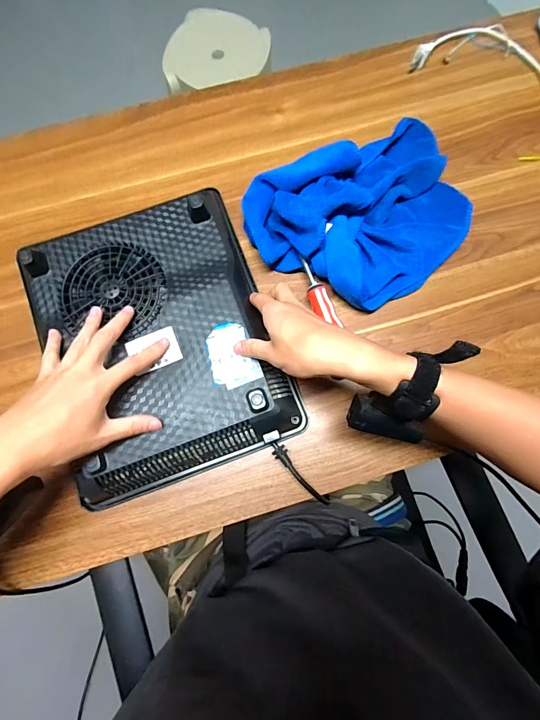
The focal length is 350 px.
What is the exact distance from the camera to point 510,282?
46.6 centimetres

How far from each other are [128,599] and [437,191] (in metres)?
0.694

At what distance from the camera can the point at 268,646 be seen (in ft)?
0.999

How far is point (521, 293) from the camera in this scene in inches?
18.28

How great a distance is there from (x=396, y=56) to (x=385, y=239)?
1.108ft

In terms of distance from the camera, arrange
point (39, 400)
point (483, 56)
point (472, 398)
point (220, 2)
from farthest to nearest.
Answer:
1. point (220, 2)
2. point (483, 56)
3. point (39, 400)
4. point (472, 398)

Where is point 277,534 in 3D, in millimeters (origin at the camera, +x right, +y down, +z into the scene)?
(11, 259, 514)

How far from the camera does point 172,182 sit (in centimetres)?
50.1

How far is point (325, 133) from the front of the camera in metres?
0.517

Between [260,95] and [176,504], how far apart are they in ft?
1.908

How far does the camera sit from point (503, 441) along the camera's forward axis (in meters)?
0.274

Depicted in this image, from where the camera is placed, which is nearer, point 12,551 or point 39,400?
point 39,400

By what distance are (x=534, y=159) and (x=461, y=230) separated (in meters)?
0.180

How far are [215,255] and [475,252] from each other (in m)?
0.347

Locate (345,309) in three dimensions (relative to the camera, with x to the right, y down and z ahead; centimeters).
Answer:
(9.8, -6.4, 45.5)

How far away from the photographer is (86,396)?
1.053ft

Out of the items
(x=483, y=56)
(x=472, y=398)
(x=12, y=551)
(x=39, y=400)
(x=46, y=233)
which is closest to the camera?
(x=472, y=398)

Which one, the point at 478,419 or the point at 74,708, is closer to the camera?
the point at 478,419

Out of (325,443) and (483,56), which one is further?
(483,56)

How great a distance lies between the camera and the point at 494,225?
0.483 metres

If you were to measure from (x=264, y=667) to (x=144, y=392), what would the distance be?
0.273 metres

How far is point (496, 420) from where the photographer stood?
27.3cm

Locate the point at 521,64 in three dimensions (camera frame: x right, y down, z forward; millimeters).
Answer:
(392, -460, 553)
